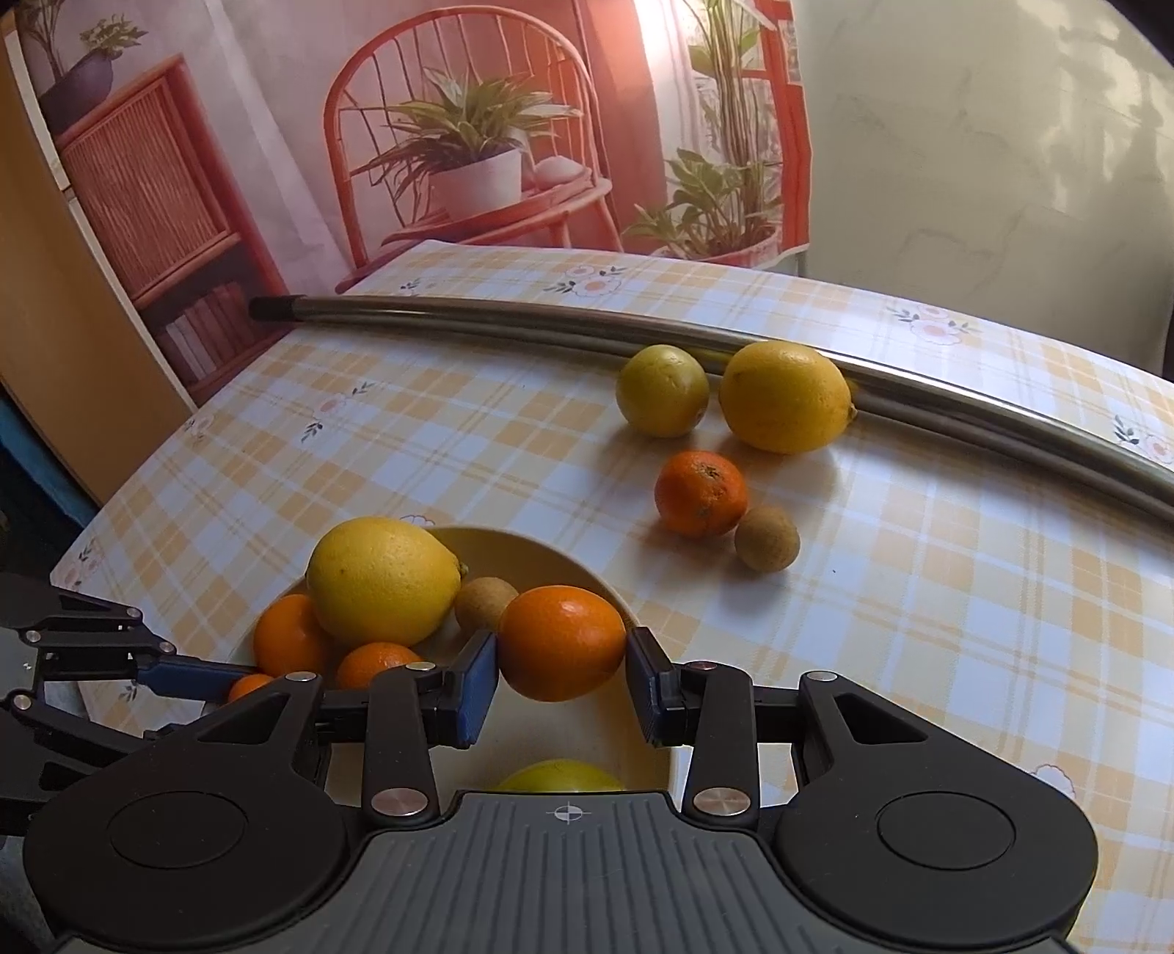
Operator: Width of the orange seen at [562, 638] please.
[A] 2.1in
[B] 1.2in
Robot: [B]
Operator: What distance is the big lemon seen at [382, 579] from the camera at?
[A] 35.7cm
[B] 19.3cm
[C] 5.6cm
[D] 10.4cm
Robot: [B]
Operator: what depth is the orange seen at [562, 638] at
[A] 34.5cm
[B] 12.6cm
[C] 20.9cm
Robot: [B]
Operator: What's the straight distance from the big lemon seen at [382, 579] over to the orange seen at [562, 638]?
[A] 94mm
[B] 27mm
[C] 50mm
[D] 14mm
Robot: [A]
